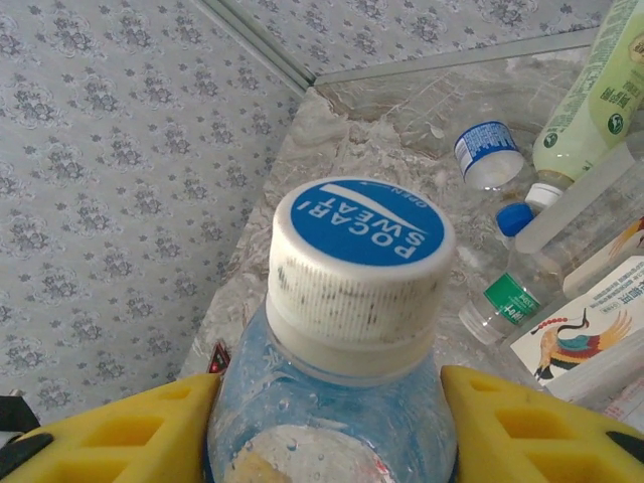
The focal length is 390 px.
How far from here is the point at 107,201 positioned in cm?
62.5

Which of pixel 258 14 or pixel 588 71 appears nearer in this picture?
pixel 588 71

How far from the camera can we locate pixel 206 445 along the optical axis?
72mm

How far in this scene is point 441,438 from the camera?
69 millimetres

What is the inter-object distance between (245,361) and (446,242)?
4.3 centimetres

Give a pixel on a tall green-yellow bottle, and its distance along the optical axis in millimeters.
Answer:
[594,101], 326 millimeters

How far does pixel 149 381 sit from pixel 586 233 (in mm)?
728

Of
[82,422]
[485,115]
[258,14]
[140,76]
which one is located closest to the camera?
[82,422]

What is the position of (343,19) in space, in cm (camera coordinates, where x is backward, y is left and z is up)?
(-59.4, -3.1, 33.9)

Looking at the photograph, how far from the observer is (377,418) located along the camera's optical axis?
6.5 centimetres

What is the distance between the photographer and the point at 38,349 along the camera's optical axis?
0.602 metres

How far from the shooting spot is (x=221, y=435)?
70mm

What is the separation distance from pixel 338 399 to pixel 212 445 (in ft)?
0.083

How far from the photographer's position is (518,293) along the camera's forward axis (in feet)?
1.064

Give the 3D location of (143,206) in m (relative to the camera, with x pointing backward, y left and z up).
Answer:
(-0.662, 0.304, 0.060)

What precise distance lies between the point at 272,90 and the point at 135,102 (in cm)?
26.3

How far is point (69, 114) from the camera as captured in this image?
57.0cm
